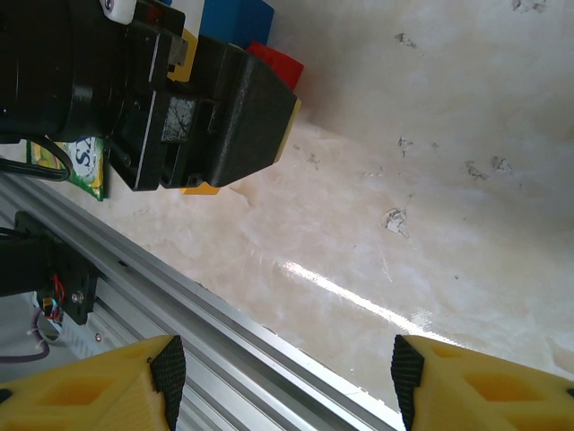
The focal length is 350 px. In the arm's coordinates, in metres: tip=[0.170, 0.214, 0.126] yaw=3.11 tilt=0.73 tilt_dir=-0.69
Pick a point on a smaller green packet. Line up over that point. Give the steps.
Smaller green packet: pixel (86, 152)
Where the gripper would land: (414, 279)
Offset right in the picture: about -0.297 m
Offset up in the picture: about 0.095 m
Picture right, in the arm's axes = (cos(yaw), sin(yaw)) = (cos(3.11), sin(3.11)) = (-1.000, 0.032)
Picture up, in the arm's axes = (-sin(yaw), cos(yaw)) = (-0.032, -1.000)
Move = offset right * picture right + offset up * picture up = -0.297 * (-1.000, 0.032) + 0.095 * (-0.032, -1.000) = (0.294, -0.105) m
Target = tip + move = (0.170, 0.214) + (0.294, -0.105) = (0.464, 0.109) m
Distance to move = sqrt(0.294^2 + (-0.105)^2) = 0.312 m
Already lined up (within 0.02 m)? 0.312 >= 0.02, so no
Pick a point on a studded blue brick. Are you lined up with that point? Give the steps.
Studded blue brick: pixel (238, 22)
Where the gripper would land: (414, 279)
Offset right in the picture: about -0.095 m
Offset up in the picture: about 0.151 m
Picture right, in the arm's axes = (cos(yaw), sin(yaw)) = (cos(3.11), sin(3.11)) = (-1.000, 0.032)
Picture up, in the arm's axes = (-sin(yaw), cos(yaw)) = (-0.032, -1.000)
Move = offset right * picture right + offset up * picture up = -0.095 * (-1.000, 0.032) + 0.151 * (-0.032, -1.000) = (0.090, -0.154) m
Target = tip + move = (0.170, 0.214) + (0.090, -0.154) = (0.260, 0.060) m
Distance to move = sqrt(0.090^2 + (-0.154)^2) = 0.178 m
Lined up (within 0.02 m)? 0.178 >= 0.02, so no
